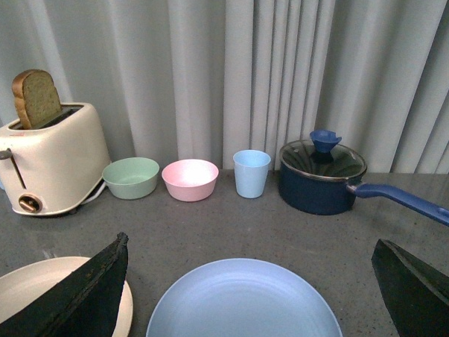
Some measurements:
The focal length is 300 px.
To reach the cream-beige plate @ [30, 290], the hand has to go left.
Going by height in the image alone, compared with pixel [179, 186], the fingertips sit lower.
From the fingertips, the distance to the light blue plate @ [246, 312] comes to 12.4 inches.
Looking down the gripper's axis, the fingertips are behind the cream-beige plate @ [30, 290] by 7.5 inches.
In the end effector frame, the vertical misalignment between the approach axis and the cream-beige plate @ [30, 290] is 10.0 inches down.
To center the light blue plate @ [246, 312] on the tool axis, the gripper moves 0.8 inches right and 10.5 inches down.
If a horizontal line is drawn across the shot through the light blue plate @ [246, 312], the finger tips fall above it.
